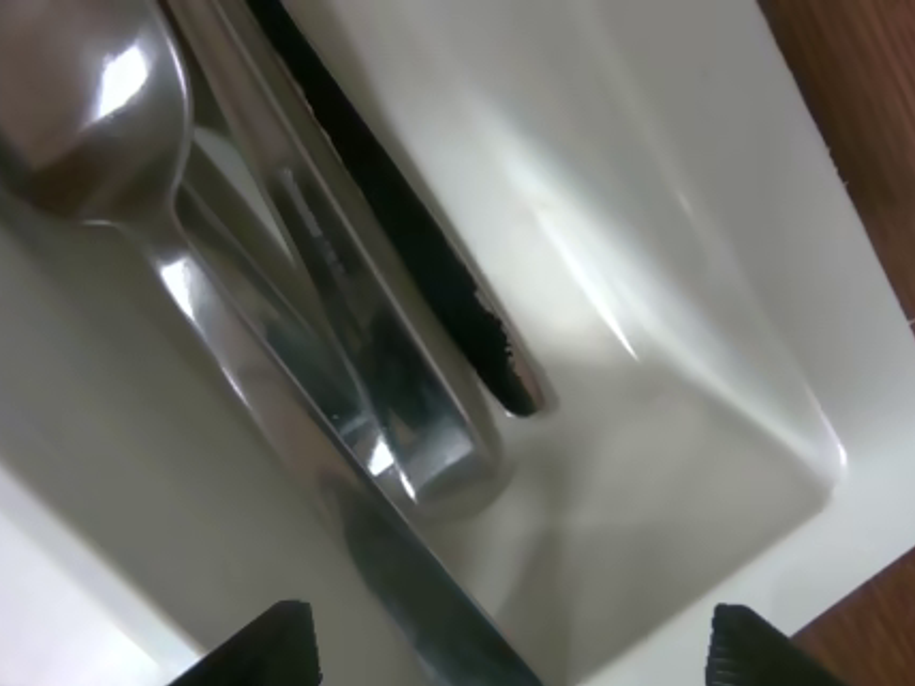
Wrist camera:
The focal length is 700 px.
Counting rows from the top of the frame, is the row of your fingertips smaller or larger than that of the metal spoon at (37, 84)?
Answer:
larger
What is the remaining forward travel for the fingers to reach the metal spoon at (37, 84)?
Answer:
3.3cm
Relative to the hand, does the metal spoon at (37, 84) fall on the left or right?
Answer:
left
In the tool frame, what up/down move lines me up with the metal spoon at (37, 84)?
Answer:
up: 6.9cm
